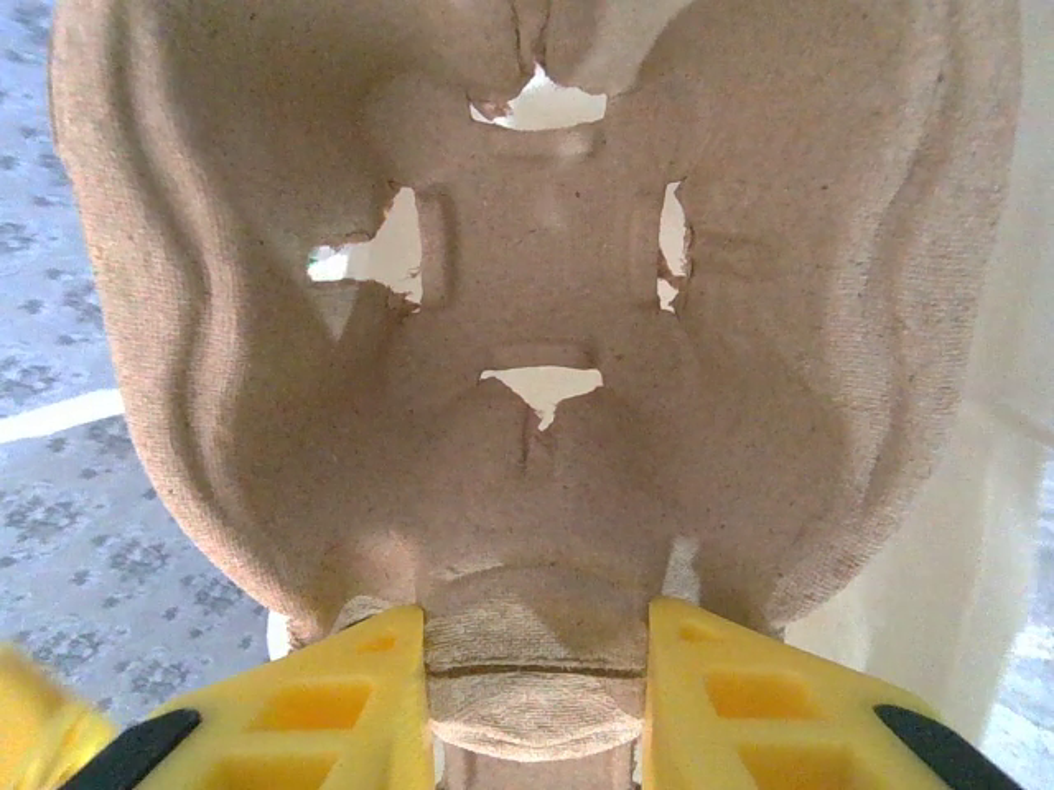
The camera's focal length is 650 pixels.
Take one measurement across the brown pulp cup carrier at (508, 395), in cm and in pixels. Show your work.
Real span ≈ 10.0 cm
Opposite edges: (124, 395), (956, 395)
Apparent span = 956 − 124 = 832 px
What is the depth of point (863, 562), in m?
0.084
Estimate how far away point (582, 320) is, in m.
0.115
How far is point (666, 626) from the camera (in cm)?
8.2
